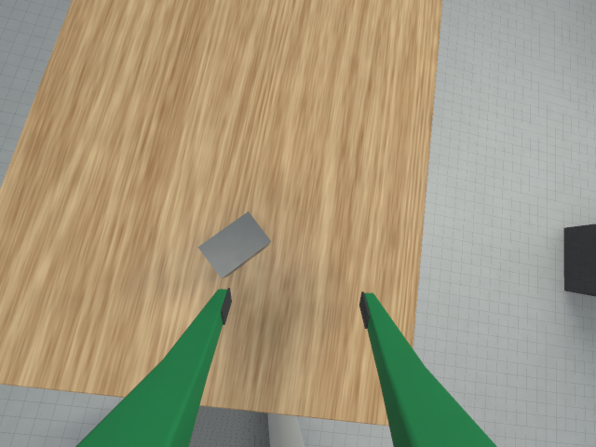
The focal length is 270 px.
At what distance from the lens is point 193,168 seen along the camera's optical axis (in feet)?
1.160

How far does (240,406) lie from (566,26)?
2.380 meters

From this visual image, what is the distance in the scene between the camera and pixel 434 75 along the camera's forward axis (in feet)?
1.418

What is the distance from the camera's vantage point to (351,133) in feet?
1.296

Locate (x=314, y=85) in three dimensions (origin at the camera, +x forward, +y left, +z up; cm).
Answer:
(39.8, -2.4, 20.2)

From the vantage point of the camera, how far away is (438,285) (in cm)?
117.3

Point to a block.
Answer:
[235,245]

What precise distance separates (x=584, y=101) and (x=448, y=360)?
1558 mm

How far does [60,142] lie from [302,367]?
0.406m

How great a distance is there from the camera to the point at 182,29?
381mm

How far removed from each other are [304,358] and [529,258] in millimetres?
1408

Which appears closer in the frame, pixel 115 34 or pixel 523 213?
pixel 115 34

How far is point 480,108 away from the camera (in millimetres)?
1351

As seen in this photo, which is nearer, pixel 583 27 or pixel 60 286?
pixel 60 286

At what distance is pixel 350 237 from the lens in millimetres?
370

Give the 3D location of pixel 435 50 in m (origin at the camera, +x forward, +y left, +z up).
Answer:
(0.440, -0.222, 0.279)

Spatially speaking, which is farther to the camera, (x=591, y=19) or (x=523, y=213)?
(x=591, y=19)

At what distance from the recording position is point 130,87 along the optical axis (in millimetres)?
358
